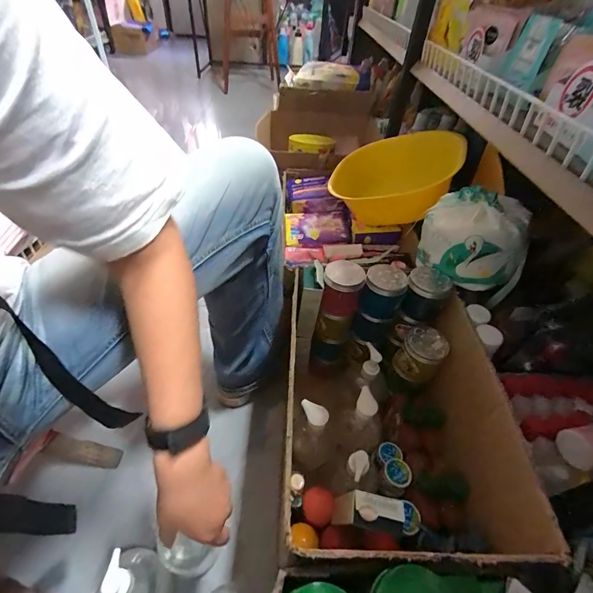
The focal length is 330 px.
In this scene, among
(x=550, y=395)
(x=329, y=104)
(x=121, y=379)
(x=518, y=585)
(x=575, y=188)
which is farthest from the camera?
(x=329, y=104)

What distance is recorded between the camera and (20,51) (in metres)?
0.158

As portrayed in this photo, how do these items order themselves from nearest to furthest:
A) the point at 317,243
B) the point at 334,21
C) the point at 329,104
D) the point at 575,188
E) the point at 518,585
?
the point at 518,585, the point at 575,188, the point at 317,243, the point at 329,104, the point at 334,21

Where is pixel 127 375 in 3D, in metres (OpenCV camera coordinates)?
(-0.312, 0.145, 0.601)

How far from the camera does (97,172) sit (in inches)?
8.35

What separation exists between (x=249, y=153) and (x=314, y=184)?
0.420m

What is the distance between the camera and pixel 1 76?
156mm

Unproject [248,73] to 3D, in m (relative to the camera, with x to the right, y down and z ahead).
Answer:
(-0.332, -1.543, 2.204)

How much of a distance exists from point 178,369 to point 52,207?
17.5 centimetres

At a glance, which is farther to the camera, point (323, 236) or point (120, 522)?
point (323, 236)

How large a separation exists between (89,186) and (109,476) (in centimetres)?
55.8

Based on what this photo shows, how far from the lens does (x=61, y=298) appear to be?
358 mm

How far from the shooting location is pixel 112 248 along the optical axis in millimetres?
255

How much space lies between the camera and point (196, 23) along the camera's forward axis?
2.167m

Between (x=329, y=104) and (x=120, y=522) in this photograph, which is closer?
(x=120, y=522)

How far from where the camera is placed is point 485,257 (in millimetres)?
498

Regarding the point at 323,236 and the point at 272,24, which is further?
the point at 272,24

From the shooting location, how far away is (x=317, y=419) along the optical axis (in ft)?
1.666

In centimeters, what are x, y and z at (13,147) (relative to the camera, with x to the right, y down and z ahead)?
(-15.8, -8.4, 17.7)

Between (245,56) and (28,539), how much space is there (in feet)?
9.339

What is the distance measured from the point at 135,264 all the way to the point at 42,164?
11.0cm

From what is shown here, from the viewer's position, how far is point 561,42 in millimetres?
469

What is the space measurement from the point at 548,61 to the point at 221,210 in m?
0.501
